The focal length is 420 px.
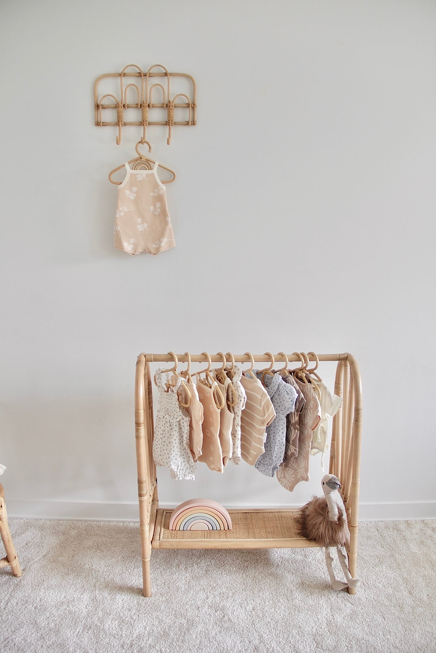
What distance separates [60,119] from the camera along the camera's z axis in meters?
1.80

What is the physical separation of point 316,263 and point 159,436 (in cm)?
102

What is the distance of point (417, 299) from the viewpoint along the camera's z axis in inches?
75.5

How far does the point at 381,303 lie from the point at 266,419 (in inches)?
33.1

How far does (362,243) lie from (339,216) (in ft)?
0.53

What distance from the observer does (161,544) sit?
5.25ft

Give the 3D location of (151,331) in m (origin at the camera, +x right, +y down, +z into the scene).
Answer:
(-0.31, 0.02, 1.92)

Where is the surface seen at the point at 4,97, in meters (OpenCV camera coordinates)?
(-0.92, -0.99, 1.79)

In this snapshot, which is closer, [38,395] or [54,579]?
[54,579]

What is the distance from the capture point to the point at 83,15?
1.73 metres

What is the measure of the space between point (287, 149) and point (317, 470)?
150cm

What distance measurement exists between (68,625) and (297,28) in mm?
2466

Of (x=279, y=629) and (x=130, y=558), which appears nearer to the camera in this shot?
(x=279, y=629)

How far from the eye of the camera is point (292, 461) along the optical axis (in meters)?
1.62

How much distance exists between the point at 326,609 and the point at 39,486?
1406mm

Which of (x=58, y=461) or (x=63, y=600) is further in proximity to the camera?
(x=58, y=461)

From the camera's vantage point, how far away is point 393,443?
2020mm

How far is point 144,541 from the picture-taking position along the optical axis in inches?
60.7

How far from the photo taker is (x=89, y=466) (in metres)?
2.03

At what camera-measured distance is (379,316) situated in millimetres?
1923

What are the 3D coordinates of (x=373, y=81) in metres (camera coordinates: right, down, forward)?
(0.66, -1.05, 1.78)
